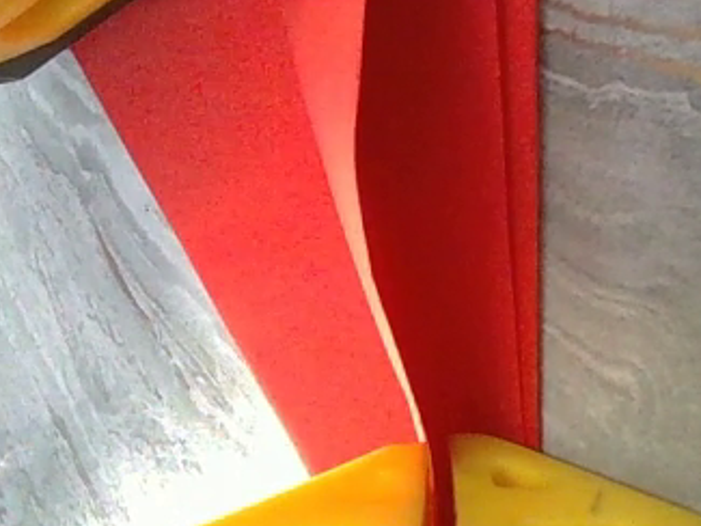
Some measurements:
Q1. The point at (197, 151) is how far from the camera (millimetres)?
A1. 132 mm

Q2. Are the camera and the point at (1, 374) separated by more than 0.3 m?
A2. no

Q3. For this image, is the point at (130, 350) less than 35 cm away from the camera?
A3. yes

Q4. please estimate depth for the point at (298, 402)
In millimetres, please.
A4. 124 mm

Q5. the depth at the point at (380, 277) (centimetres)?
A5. 10.0 cm

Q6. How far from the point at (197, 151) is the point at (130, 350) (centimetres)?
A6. 5.1 cm

